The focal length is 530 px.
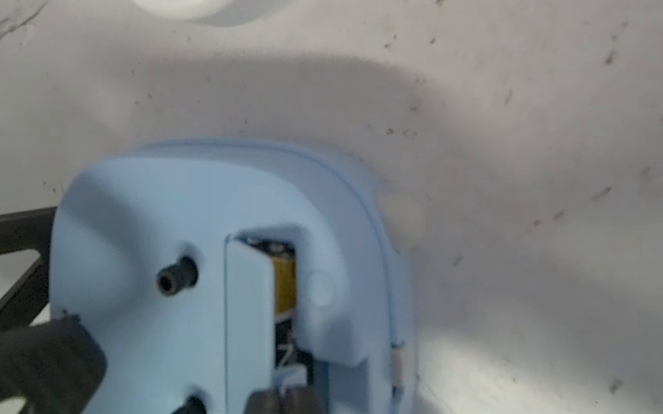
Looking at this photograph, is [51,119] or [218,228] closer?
[218,228]

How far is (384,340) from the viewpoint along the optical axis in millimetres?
112

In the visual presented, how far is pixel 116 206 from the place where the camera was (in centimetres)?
12.2

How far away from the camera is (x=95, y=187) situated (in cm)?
12.4

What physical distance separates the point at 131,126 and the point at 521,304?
125mm

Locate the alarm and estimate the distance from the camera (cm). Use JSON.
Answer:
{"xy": [137, 230], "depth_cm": 12.1}

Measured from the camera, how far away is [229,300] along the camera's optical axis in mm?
112

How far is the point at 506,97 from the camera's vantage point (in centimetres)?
12.4

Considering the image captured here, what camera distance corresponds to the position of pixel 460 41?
0.125m

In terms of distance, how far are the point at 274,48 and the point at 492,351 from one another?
9.1 cm

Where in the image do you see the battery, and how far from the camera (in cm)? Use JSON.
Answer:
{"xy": [286, 295], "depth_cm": 10.9}

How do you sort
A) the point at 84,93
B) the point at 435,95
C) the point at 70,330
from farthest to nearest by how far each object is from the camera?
the point at 84,93
the point at 435,95
the point at 70,330

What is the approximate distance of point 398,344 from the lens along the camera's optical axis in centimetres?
11.7

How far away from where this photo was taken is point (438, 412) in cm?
14.4

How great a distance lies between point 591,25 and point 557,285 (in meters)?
0.054

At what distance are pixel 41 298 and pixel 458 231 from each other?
0.118 m

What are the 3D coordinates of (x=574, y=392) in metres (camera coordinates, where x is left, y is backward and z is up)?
(-0.053, -0.130, -0.037)

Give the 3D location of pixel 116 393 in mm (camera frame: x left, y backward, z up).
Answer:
(53, -131, -41)

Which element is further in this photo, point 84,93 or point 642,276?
point 84,93
